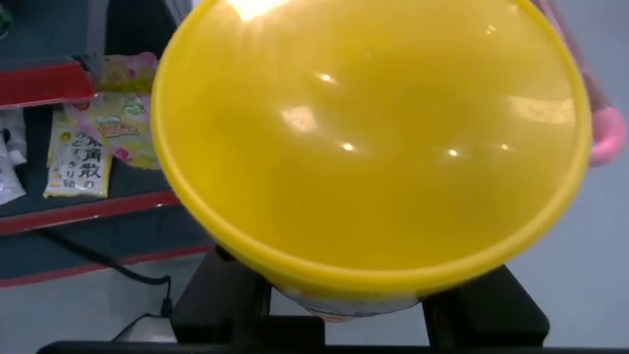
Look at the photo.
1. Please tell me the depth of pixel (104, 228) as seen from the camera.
approx. 107.3 cm
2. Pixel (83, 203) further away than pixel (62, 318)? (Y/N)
N
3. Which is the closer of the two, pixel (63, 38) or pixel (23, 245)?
pixel (63, 38)
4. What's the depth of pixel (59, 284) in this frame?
approx. 107.7 cm
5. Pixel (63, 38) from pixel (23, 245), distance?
approx. 103.4 cm
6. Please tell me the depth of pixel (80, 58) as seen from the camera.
approx. 34.1 cm
